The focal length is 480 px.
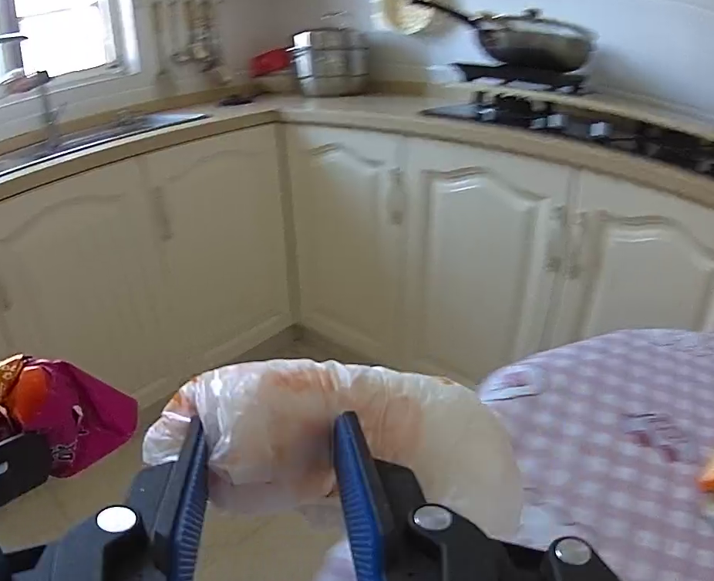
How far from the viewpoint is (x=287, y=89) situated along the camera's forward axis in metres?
1.649

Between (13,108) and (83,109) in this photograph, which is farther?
(83,109)

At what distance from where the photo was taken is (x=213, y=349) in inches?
51.99

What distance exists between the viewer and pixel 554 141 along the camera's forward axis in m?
0.825

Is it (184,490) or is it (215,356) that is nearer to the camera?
(184,490)

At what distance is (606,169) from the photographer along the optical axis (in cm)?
77.4

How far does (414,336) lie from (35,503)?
3.623 ft

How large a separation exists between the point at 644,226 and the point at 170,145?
1022mm

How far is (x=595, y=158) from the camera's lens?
0.781 meters

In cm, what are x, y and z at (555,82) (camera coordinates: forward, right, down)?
(94.6, 46.9, -46.5)

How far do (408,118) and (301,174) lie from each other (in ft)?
1.294

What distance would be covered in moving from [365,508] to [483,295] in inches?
40.68

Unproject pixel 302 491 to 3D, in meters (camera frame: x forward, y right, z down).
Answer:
(0.116, -0.013, 0.052)

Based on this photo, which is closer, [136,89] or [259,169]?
[259,169]

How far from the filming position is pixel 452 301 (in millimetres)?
1140

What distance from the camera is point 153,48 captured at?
141.3 cm

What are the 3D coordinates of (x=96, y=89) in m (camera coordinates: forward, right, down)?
(1.308, -0.833, -0.686)

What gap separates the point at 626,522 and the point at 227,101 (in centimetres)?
156.8

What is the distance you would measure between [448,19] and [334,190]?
2.439ft

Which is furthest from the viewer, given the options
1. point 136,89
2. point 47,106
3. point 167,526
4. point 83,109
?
point 136,89

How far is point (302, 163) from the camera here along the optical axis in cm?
127.3

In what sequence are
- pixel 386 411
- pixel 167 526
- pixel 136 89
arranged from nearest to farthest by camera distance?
pixel 167 526 < pixel 386 411 < pixel 136 89

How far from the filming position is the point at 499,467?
5.55 inches
